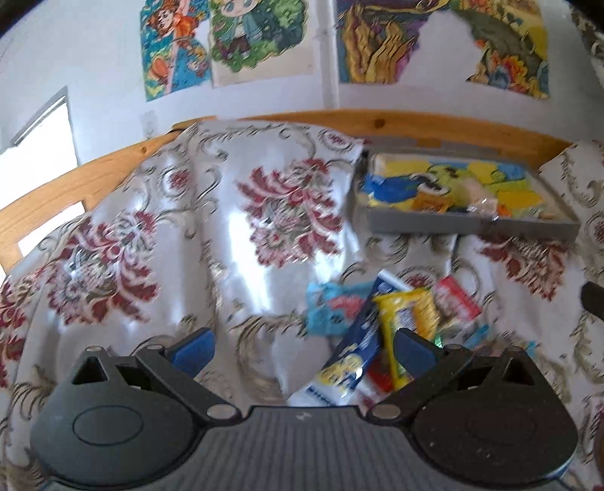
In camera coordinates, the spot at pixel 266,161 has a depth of 400 millimetres.
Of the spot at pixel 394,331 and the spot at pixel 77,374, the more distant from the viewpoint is the spot at pixel 394,331.
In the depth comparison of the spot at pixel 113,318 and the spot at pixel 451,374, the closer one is the spot at pixel 451,374.
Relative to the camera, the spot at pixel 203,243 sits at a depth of 299 millimetres.
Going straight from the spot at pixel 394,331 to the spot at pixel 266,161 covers 301 millimetres.
